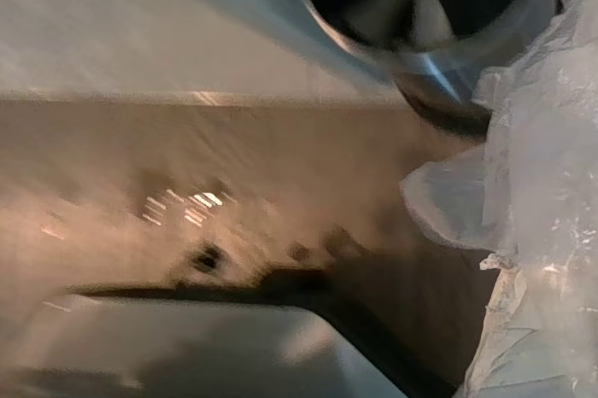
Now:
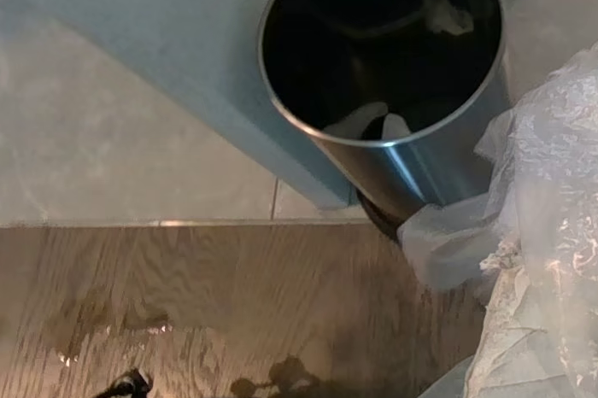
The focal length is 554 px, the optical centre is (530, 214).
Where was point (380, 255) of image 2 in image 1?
[420, 139]
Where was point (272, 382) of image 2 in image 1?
[324, 249]
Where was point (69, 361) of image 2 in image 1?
[144, 220]
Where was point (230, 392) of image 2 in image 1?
[288, 257]
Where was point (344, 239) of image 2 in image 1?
[385, 123]
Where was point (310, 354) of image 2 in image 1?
[356, 226]
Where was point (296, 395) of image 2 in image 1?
[346, 261]
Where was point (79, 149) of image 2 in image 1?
[115, 16]
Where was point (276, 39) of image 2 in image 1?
out of view
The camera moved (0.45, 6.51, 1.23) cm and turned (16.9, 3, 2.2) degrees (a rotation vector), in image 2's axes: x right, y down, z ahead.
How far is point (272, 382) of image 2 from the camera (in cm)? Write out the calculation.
Same point in image 1: (324, 249)
Lens distortion: small
Without the rotation = (324, 249) rotated by (-16.9, -3, -2.2) degrees = (280, 434)
Shift in y = 434 - 382 = 52 px
Pixels from centre = 434 - 214 = 220 px
Depth = (focal length · move down - pixels from centre · move ahead) / shift = (554 · 6.51 - 220 · 1.23) / 52 = (3606.54 - 270.6) / 52 = 3335.94 / 52 = 64.2 cm
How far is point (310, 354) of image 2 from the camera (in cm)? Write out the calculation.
Same point in image 1: (356, 226)
Lens distortion: small
Without the rotation = (356, 226) rotated by (-16.9, -3, -2.2) degrees = (317, 405)
Shift in y = 405 - 354 = 51 px
Pixels from centre = 405 - 214 = 191 px
Depth = (focal length · move down - pixels from centre · move ahead) / shift = (554 · 6.51 - 191 · 1.23) / 51 = (3606.54 - 234.93) / 51 = 3371.61 / 51 = 66.1 cm
